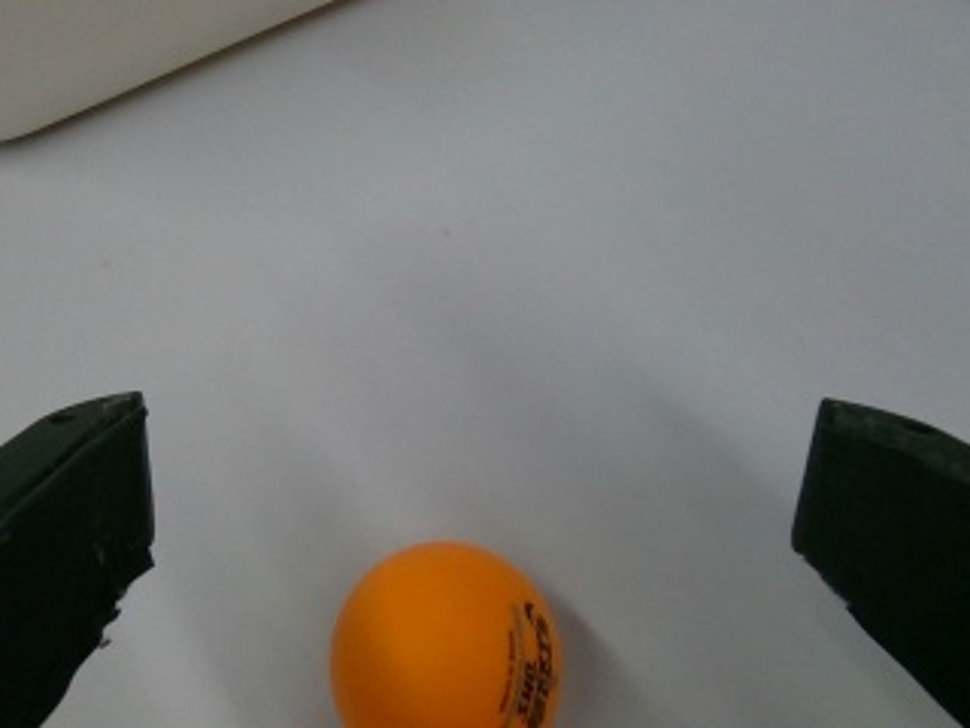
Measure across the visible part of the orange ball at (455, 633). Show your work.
Real size ≈ 3.7 cm
Edges: (334, 633), (556, 633)
Size in the image = 556 - 334 = 222 px
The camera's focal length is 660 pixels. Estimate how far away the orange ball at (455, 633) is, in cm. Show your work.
Depth = focal length · real size / size in the image = 660 · 3.7 / 222 = 11.0 cm
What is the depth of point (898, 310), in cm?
17.6
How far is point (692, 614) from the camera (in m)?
0.14
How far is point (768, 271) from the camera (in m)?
0.19
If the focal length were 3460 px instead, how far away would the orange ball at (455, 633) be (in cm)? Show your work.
Depth = focal length · real size / size in the image = 3460 · 3.7 / 222 = 57.7 cm
